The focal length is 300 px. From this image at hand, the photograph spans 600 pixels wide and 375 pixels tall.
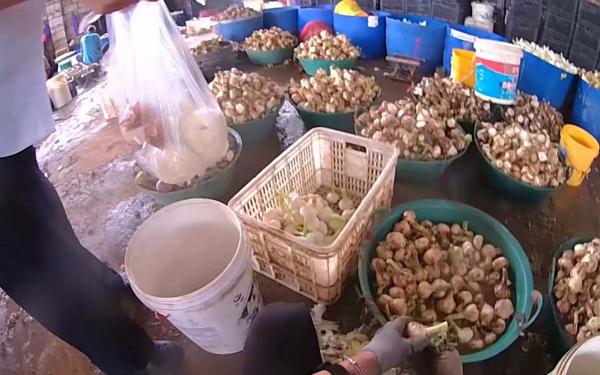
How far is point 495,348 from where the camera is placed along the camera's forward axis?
0.56 meters

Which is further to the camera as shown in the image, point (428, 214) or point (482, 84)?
point (482, 84)

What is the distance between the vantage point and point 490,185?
3.813ft

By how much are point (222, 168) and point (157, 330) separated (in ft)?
2.23

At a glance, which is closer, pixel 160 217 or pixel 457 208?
pixel 160 217

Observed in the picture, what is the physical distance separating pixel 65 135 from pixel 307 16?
269.1 cm

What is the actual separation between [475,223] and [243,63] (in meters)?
2.58

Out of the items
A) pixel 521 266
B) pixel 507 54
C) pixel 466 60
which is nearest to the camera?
pixel 521 266

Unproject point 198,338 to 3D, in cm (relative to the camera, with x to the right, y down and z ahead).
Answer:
(-27.1, 39.5, 69.6)

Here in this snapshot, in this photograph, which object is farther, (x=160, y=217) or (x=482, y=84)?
(x=482, y=84)

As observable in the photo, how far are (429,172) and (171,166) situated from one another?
1.03 meters

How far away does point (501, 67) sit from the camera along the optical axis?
1.28 meters

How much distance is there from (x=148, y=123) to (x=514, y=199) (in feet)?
4.54

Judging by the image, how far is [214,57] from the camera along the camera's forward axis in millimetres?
1820

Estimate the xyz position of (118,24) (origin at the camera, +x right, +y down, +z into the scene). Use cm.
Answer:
(-28.7, -25.6, 36.4)

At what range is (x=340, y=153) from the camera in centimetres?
117.0

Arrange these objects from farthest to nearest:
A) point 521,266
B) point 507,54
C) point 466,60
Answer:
point 466,60
point 507,54
point 521,266

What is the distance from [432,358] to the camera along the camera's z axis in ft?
1.34

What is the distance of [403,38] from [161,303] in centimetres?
247.6

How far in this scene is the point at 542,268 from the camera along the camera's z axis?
857 mm

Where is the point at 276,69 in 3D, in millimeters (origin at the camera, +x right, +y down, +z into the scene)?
(-219, -1076, 2628)

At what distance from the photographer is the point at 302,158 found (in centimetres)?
113.2

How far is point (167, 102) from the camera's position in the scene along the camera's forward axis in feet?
1.36
